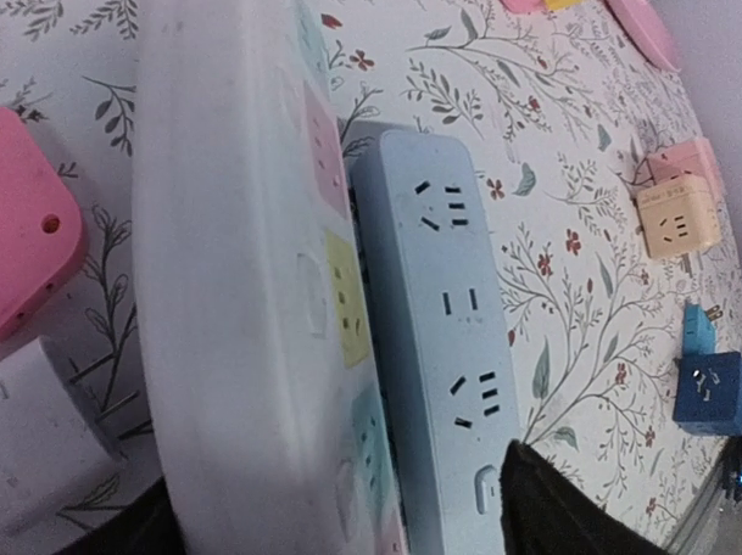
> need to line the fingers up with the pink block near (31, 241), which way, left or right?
left
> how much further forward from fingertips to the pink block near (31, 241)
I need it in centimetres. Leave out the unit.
2.2
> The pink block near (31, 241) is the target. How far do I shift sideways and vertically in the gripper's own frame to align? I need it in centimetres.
left: 9.4 / up: 5.2
